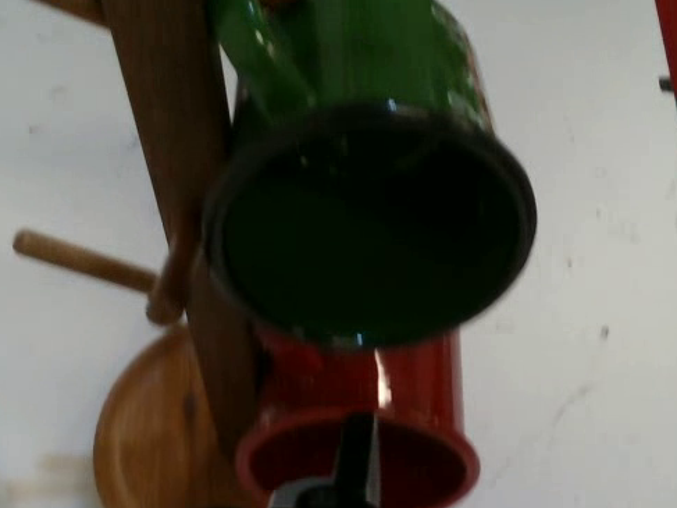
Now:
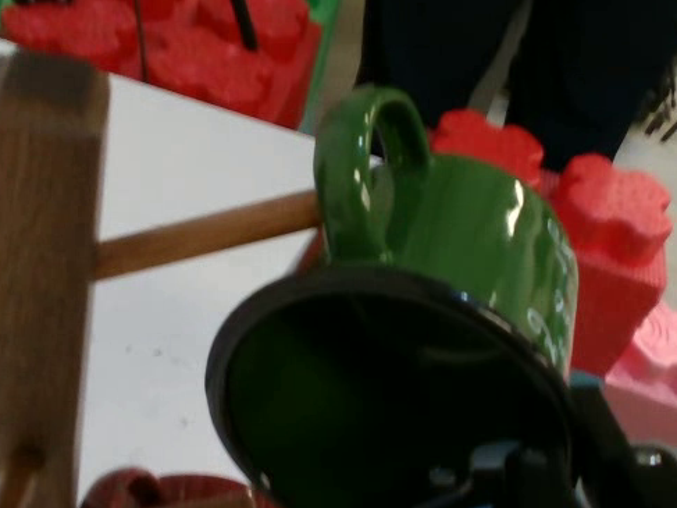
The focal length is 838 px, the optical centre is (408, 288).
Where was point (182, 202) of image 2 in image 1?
hidden
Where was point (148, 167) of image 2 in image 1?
out of view
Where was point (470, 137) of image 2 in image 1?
out of view
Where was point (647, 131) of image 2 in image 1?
out of view
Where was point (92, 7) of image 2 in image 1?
out of view
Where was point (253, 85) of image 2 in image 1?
out of view
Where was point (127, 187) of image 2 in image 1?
hidden
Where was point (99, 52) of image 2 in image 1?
out of view
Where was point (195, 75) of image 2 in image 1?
out of view
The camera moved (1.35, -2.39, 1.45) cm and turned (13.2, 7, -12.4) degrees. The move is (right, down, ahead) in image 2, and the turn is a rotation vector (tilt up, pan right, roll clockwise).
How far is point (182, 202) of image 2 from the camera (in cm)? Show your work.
Match in image 1: hidden, so can't triangulate
Depth: about 63.2 cm
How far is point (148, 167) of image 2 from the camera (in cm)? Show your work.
Match in image 1: out of view, so can't triangulate
Depth: about 64.9 cm
